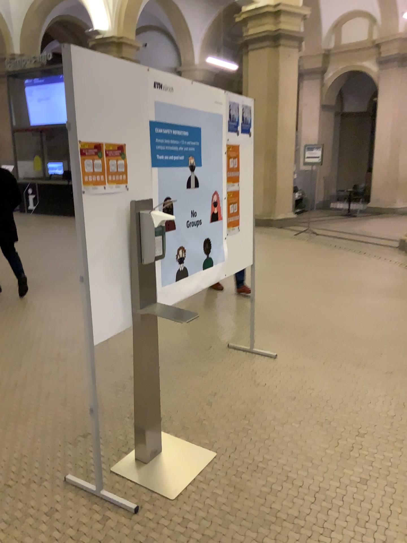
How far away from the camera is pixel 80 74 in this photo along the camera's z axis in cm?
174

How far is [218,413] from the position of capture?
2.75m

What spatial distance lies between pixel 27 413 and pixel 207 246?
152 cm

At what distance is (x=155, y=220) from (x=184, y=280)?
642 mm

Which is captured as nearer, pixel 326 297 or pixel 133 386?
pixel 133 386

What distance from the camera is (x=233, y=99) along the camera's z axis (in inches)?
116

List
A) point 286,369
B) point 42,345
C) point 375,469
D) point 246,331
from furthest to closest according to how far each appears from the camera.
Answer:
point 246,331 → point 42,345 → point 286,369 → point 375,469

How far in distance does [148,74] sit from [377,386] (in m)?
2.42

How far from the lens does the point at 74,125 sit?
174 centimetres

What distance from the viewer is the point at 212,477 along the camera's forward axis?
219 cm

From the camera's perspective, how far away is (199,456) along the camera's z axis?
2352 millimetres

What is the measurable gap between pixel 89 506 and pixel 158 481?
1.11 feet

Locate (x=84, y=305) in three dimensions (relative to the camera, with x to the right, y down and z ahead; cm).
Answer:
(-49, 17, 187)

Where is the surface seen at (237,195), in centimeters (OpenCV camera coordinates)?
(24, -49, 314)

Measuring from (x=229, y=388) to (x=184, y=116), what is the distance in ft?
5.83

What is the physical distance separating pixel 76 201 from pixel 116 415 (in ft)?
4.88

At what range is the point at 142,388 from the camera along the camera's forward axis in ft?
7.42

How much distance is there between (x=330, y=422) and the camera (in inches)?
104

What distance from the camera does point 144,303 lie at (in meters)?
2.14

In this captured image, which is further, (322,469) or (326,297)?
(326,297)

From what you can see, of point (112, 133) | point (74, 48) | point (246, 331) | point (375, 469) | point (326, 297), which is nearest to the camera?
point (74, 48)

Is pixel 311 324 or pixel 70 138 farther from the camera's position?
pixel 311 324

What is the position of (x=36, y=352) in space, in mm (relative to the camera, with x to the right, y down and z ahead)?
(-1358, 705, 3670)
